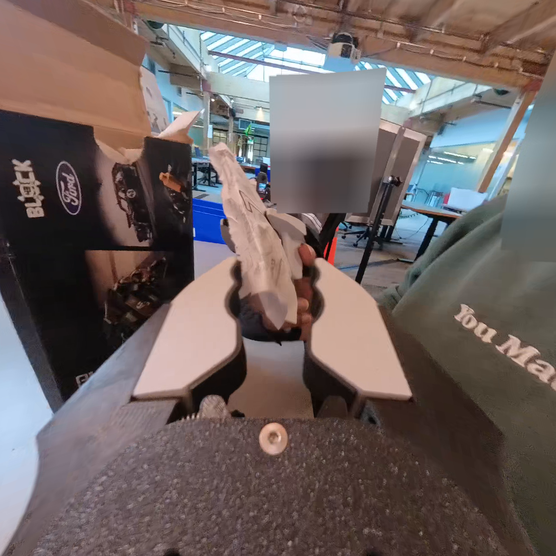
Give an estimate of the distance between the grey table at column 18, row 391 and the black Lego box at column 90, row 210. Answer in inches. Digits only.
9.6
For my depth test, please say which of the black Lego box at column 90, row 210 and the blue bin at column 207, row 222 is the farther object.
blue bin
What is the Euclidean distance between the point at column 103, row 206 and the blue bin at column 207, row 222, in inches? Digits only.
23.3
